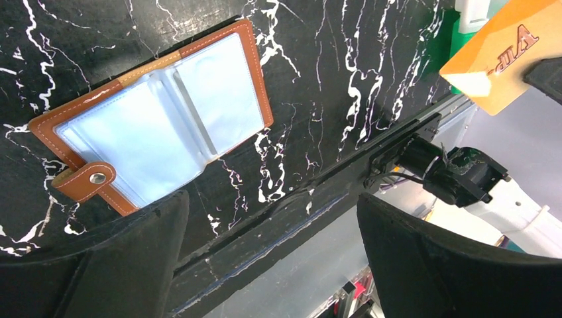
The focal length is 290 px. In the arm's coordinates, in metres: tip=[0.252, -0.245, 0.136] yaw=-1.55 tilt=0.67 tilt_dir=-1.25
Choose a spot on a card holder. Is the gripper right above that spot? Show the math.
Card holder: pixel (157, 124)
Going straight down, the gripper lands at: (185, 111)
Gap right in the picture ≈ -0.023 m
Gap up in the picture ≈ -0.003 m
Picture right, in the arm's axes = (cos(yaw), sin(yaw)) = (cos(-1.55), sin(-1.55)) = (0.021, -1.000)
Picture up, in the arm's axes = (-sin(yaw), cos(yaw)) = (1.000, 0.021)
Move = gap right × picture right + gap up × picture up = -0.023 × (0.021, -1.000) + (-0.003) × (1.000, 0.021) = (-0.003, 0.023) m
Target = tip + move = (0.252, -0.245) + (-0.003, 0.023) = (0.249, -0.222) m
Length of the move = √((-0.003)² + 0.023²) = 0.023 m
Lined up (within 0.02 m)? 0.023 ≥ 0.02, so no
